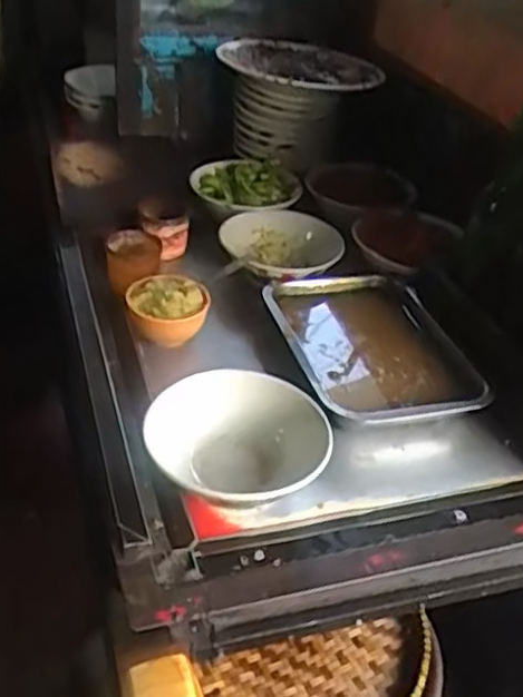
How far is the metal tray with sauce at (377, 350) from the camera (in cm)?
79.5
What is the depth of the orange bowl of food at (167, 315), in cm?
80.1
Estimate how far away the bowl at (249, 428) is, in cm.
64.6
